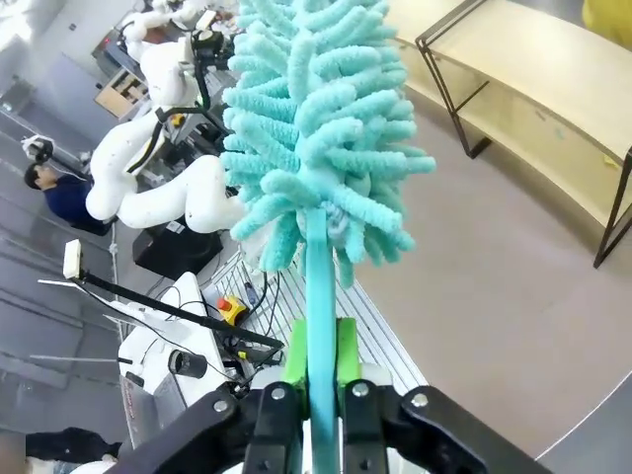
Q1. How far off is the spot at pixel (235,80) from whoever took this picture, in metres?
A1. ~2.130 metres

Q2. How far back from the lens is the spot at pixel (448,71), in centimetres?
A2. ~73.1 centimetres

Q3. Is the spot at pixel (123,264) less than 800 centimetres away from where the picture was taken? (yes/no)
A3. yes

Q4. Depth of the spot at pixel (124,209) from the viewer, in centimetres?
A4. ~98.0 centimetres

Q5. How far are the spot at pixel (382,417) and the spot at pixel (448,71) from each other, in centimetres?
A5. ~83.9 centimetres

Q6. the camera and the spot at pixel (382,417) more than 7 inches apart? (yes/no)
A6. no

